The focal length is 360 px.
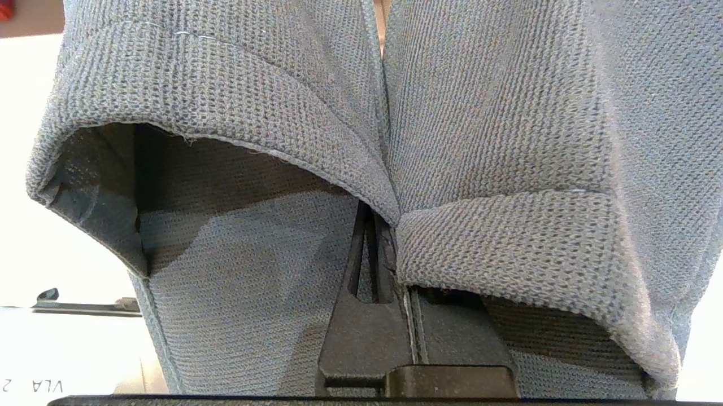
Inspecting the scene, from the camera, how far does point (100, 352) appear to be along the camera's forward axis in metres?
0.365

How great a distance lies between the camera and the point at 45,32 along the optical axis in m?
0.617

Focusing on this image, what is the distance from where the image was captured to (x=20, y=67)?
60.8 centimetres

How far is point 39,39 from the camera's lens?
0.615 m

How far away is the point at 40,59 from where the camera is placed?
610mm

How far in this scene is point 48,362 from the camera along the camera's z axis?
36.3 centimetres

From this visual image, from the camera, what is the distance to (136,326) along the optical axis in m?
0.369

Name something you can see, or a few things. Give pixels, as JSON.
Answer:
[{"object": "slippers", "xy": [361, 141]}]

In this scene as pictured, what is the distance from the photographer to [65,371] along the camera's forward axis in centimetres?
36.2

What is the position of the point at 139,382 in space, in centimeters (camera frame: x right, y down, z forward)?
(-22.3, 18.0, 36.1)

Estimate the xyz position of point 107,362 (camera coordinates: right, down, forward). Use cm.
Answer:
(-25.7, 16.1, 36.4)
